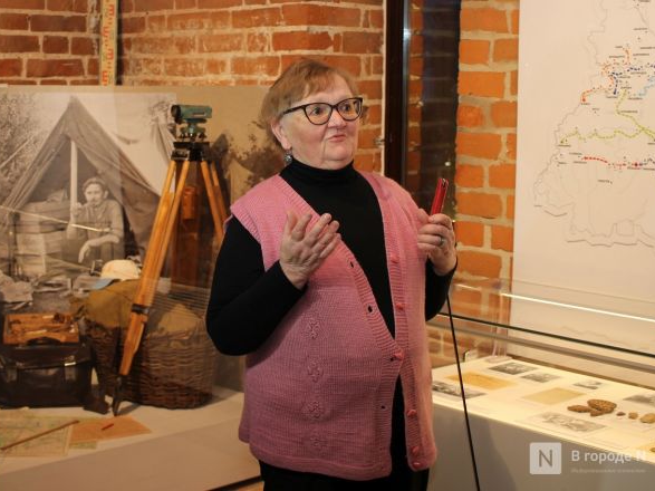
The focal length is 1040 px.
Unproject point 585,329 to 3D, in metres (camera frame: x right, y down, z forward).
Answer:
(0.63, 0.21, 2.56)

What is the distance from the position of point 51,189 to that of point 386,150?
1.33 metres

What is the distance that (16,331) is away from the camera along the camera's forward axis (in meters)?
3.02

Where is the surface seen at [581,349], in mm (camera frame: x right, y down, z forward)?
(606, 249, 2489)

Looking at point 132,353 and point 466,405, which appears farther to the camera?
point 132,353

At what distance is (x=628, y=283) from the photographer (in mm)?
3166

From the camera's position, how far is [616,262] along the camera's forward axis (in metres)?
3.19

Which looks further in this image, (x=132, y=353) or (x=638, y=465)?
(x=132, y=353)

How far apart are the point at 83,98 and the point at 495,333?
4.67 feet

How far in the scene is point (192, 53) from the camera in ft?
13.7

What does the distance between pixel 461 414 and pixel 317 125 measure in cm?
93

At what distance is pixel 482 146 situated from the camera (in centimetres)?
358

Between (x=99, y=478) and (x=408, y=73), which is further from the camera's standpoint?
(x=408, y=73)

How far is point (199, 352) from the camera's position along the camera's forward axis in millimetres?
3444

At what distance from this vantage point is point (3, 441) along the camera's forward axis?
3.05 meters

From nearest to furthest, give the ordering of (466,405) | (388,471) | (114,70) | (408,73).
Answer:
1. (388,471)
2. (466,405)
3. (408,73)
4. (114,70)

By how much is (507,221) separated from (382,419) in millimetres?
1484

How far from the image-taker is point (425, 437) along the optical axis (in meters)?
2.26

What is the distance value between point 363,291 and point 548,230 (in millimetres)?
1361

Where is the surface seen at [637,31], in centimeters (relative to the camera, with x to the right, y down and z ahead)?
(92, -63, 309)

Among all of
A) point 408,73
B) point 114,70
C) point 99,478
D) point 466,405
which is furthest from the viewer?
point 114,70

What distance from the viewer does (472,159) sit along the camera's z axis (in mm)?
3610

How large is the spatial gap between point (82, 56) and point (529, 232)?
2.31 m
